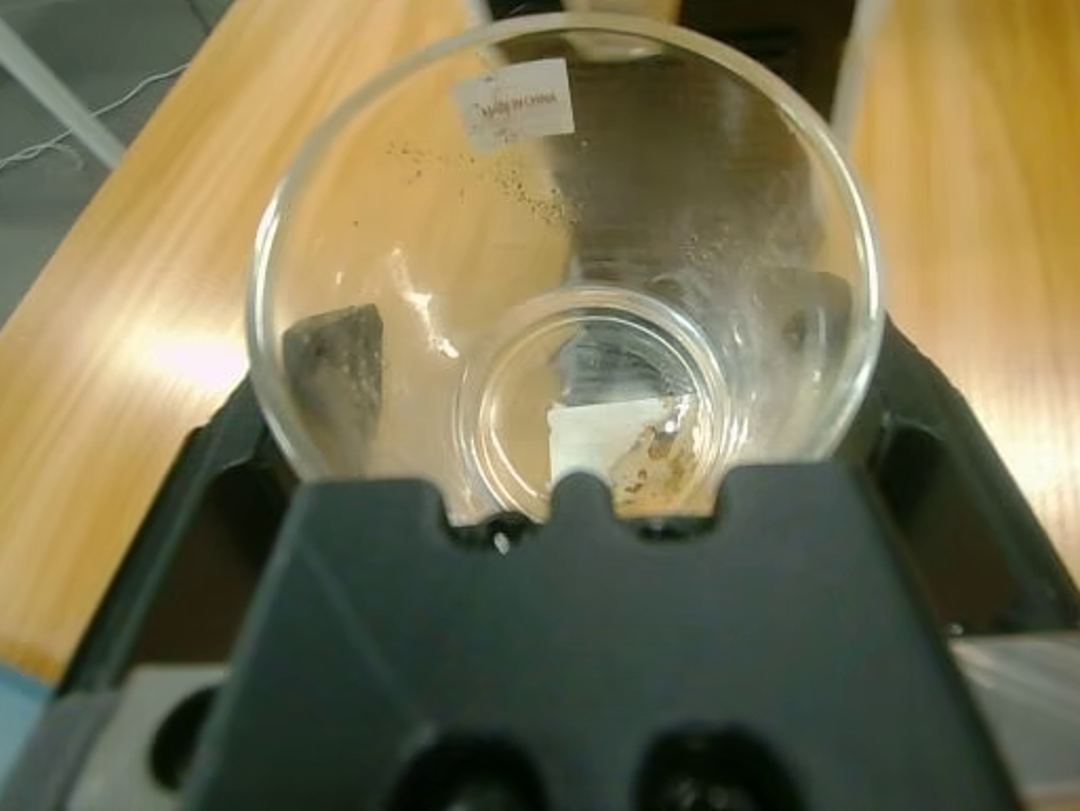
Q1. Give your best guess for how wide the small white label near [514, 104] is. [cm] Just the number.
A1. 1.2

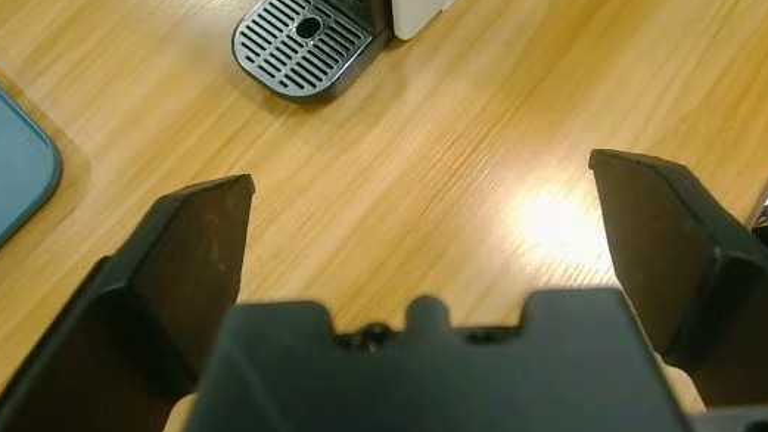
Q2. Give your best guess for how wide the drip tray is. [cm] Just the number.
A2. 8.1

